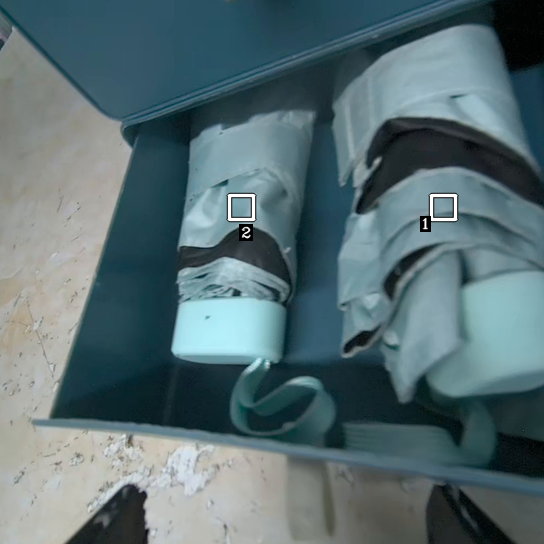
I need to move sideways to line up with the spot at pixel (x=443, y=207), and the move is 4 cm right.
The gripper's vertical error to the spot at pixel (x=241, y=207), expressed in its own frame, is 5 cm up.
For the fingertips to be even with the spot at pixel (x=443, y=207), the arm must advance 4 cm.
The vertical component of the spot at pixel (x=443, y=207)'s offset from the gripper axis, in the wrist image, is 6 cm up.
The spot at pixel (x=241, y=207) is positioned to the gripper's left.
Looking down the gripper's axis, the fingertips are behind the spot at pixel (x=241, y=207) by 9 cm.
